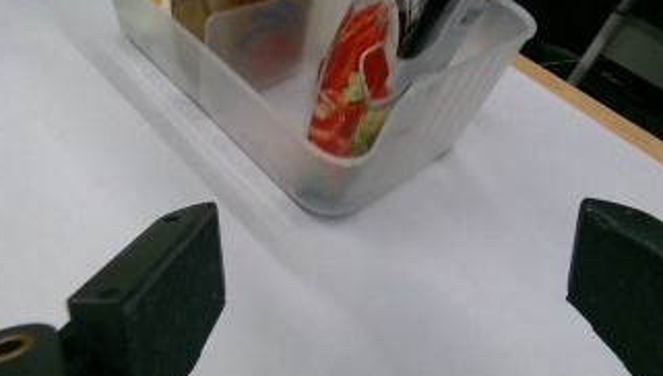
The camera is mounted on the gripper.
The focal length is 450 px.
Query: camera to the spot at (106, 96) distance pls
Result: approximately 10.6 in
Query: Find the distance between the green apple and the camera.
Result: not visible
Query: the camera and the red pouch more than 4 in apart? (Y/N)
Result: Y
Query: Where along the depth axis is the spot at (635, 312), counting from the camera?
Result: approximately 2.9 in
